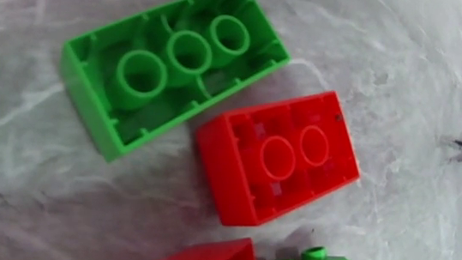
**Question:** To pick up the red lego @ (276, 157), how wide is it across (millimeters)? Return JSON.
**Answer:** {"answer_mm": 31}

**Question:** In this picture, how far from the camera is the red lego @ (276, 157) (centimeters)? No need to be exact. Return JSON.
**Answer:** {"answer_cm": 11}

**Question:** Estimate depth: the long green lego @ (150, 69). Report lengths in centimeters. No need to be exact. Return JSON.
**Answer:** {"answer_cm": 10}

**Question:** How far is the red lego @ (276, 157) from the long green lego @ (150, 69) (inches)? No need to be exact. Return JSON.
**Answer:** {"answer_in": 2}

